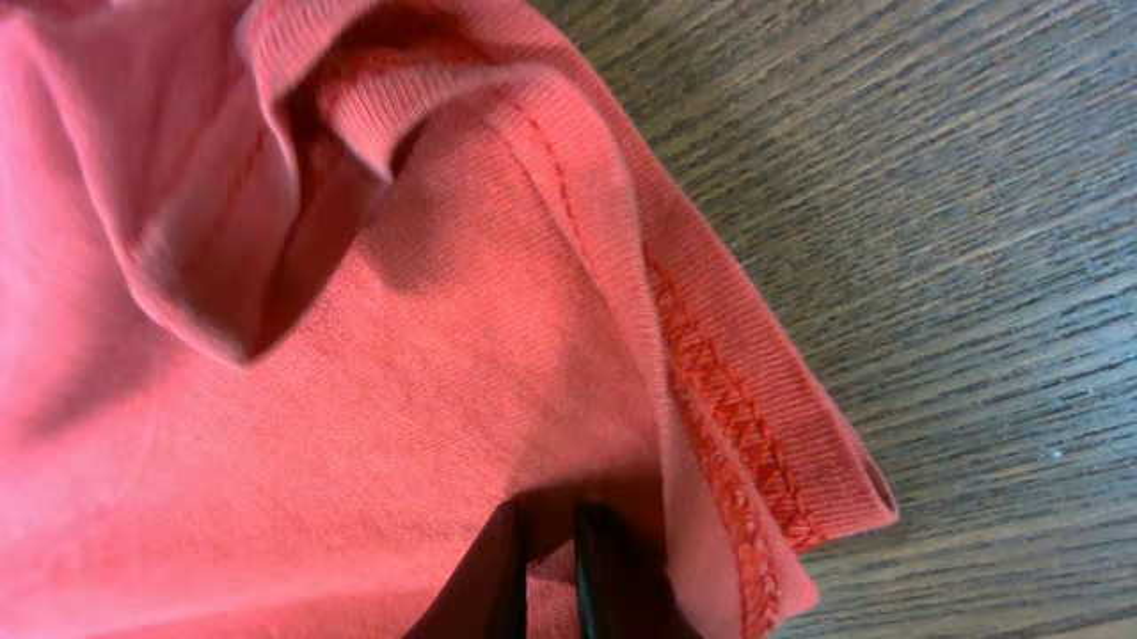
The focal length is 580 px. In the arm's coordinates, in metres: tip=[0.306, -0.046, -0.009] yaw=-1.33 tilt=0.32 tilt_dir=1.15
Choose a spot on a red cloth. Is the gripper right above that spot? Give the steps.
Red cloth: at (384, 311)
Spot straight below the gripper: (563, 526)
Error right in the image ≈ -0.031 m
Error up in the image ≈ 0.034 m
Image right, in the arm's axes = (cos(yaw), sin(yaw)) = (cos(-1.33), sin(-1.33)) = (0.238, -0.971)
Image up, in the arm's axes = (-sin(yaw), cos(yaw)) = (0.971, 0.238)
Move = error right × image right + error up × image up = -0.031 × (0.238, -0.971) + 0.034 × (0.971, 0.238) = (0.026, 0.038) m
Goal = tip + move = (0.306, -0.046) + (0.026, 0.038) = (0.332, -0.008) m
Length of the move = √(0.026² + 0.038²) = 0.046 m
Lined up (within 0.02 m)? 0.046 ≥ 0.02, so no
